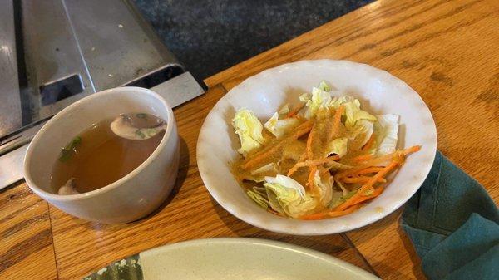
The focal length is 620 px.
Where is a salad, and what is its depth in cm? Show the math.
Pixel: (317, 156)
Edges: (234, 164), (418, 146)
Size in pixels = √((418 − 234)² + (164 − 146)²) = 185 px
Real size ≈ 12.7 cm
Distance from the camera = focal length × real size / size in pixels = 620 × 12.7 / 185 = 42.6 cm
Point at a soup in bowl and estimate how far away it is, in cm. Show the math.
Pixel: (107, 155)
Edges: (27, 184), (175, 130)
Size in pixels = √((175 − 27)² + (184 − 130)²) = 158 px
Real size ≈ 10.9 cm
Distance from the camera = focal length × real size / size in pixels = 620 × 10.9 / 158 = 42.8 cm
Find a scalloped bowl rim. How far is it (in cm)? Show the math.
Pixel: (324, 223)
Edges: (198, 165), (436, 142)
Size in pixels = √((436 − 198)² + (165 − 142)²) = 239 px
Real size ≈ 15.0 cm
Distance from the camera = focal length × real size / size in pixels = 620 × 15.0 / 239 = 38.9 cm
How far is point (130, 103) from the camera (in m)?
0.45
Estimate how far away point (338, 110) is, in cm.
43.4
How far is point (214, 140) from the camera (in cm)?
43.5
